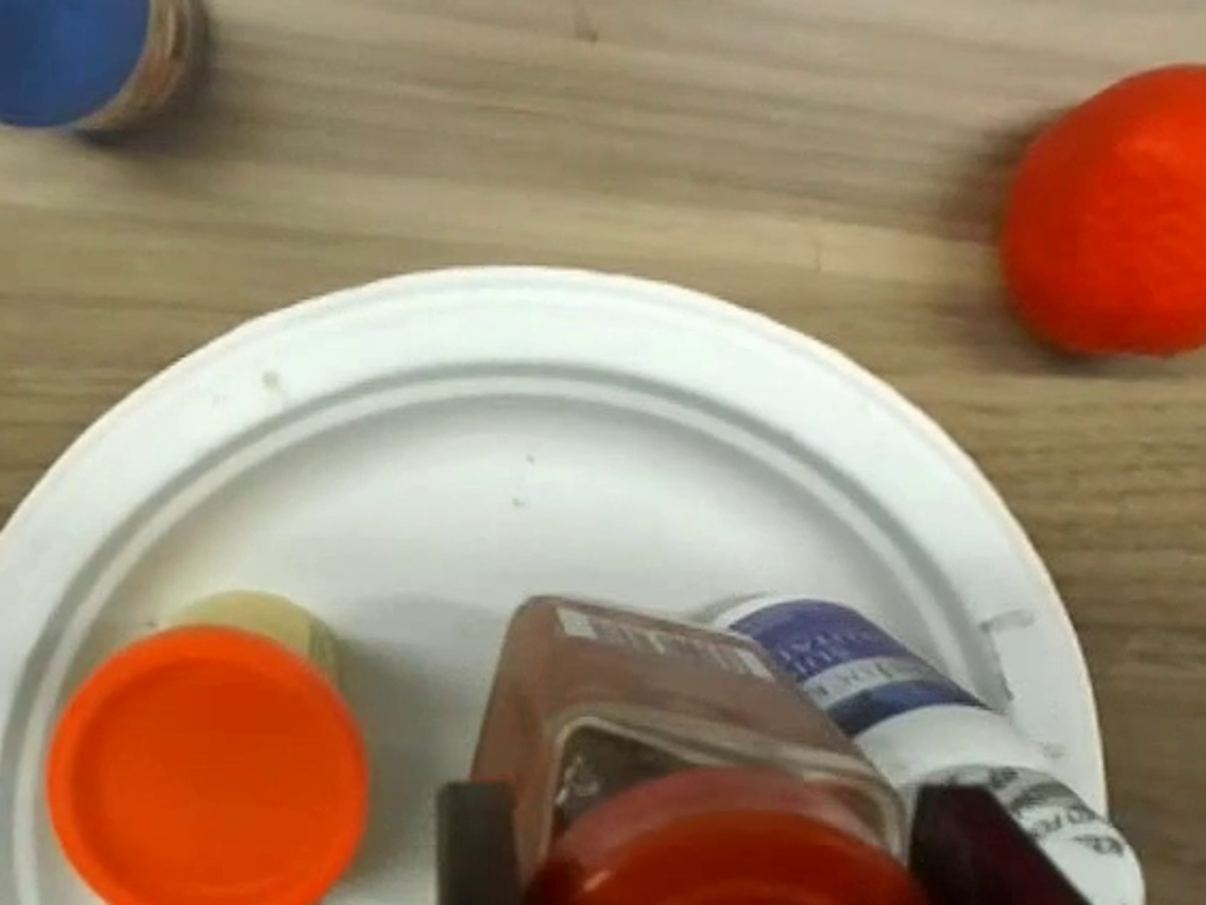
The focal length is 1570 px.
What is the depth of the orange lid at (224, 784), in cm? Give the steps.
Real span ≈ 5.0 cm
Edges: (48, 784), (366, 784)
Span in the image = 366 - 48 = 318 px
Depth = focal length * real span / span in the image = 1570 * 5.0 / 318 = 24.7 cm
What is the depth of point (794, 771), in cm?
16.4
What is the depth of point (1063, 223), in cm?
24.2
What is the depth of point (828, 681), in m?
0.245
